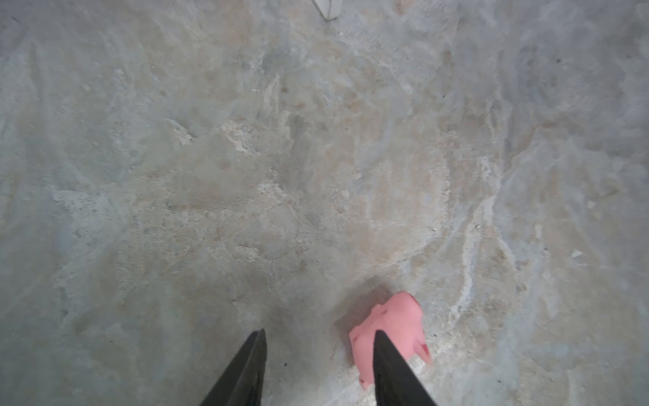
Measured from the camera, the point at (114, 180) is 152 millimeters away.
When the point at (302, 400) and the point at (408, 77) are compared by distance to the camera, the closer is the point at (302, 400).
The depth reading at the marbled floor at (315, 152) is 175 millimeters.
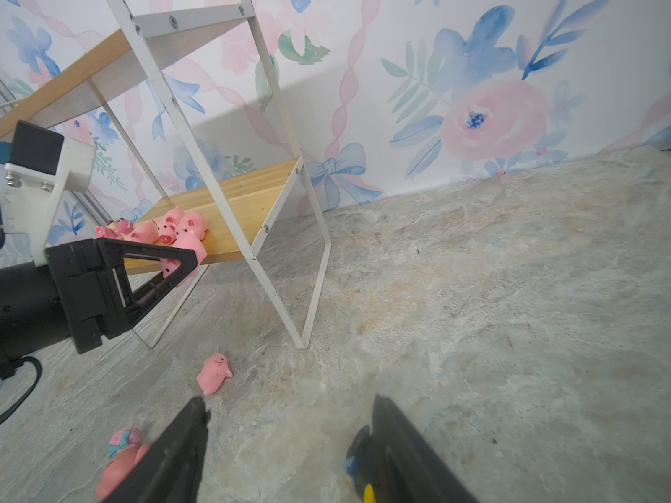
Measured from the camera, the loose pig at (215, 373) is 338 millimeters away.
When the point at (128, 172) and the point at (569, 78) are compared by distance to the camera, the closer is the point at (569, 78).
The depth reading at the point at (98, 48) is 183 millimeters.
